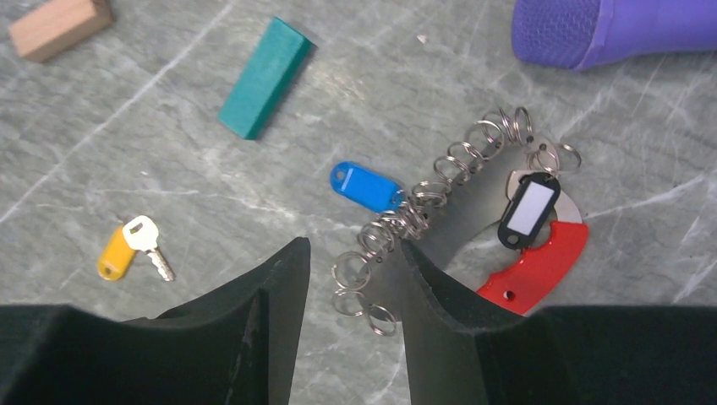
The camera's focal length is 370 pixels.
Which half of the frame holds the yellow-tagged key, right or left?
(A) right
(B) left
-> B
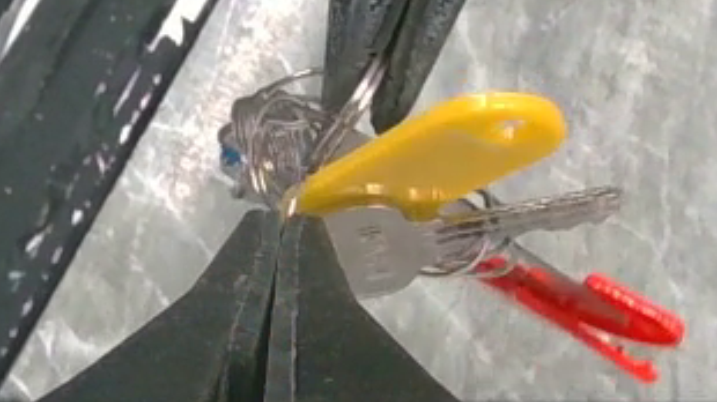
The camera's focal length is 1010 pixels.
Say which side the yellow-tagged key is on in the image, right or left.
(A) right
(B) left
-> A
